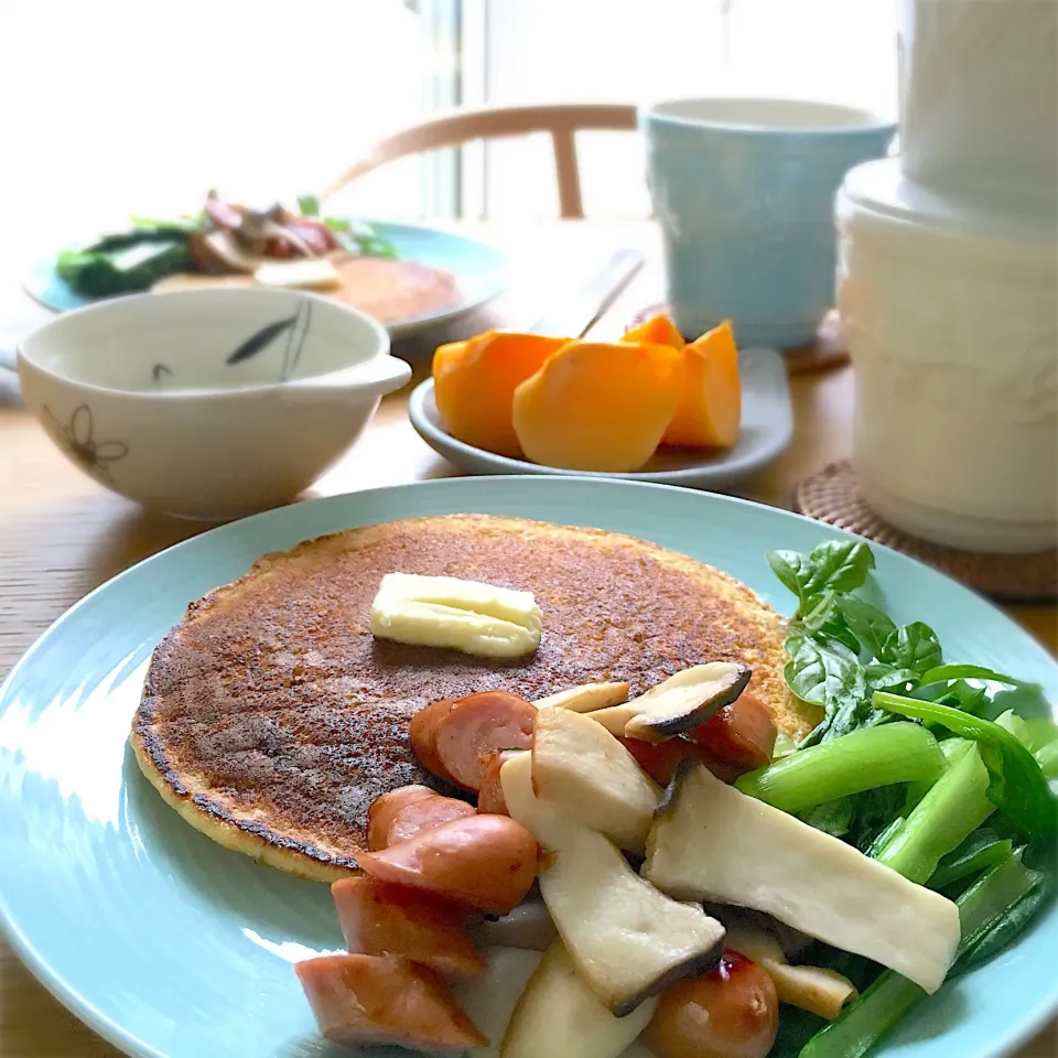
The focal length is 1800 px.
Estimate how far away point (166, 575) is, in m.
0.546
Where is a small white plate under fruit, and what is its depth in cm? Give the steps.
Location: (666, 461)
Opposite edges: (434, 447), (791, 428)
Size in pixels = sqrt((791 - 434)^2 + (447 - 428)^2) = 358 px
Physical size: about 12.6 cm
Distance = focal length * physical size / size in pixels = 1800 * 12.6 / 358 = 63.4 cm
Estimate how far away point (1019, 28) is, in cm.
52.2
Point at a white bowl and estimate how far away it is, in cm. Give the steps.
Location: (207, 392)
Opposite edges: (25, 399), (409, 376)
Size in pixels = sqrt((409 - 25)^2 + (399 - 376)^2) = 385 px
Physical size: about 12.8 cm
Distance = focal length * physical size / size in pixels = 1800 * 12.8 / 385 = 59.8 cm
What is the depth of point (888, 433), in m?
0.585
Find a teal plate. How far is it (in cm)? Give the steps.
Location: (409, 247)
Opposite edges: (25, 287), (505, 267)
Size in pixels = sqrt((505 - 25)^2 + (287 - 267)^2) = 480 px
Physical size: about 21.9 cm
Distance = focal length * physical size / size in pixels = 1800 * 21.9 / 480 = 82.1 cm
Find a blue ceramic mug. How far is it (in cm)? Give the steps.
Location: (752, 208)
Opposite edges: (738, 343), (767, 100)
Size in pixels = sqrt((767 - 738)^2 + (343 - 100)^2) = 245 px
Physical size: about 9.8 cm
Distance = focal length * physical size / size in pixels = 1800 * 9.8 / 245 = 72.0 cm
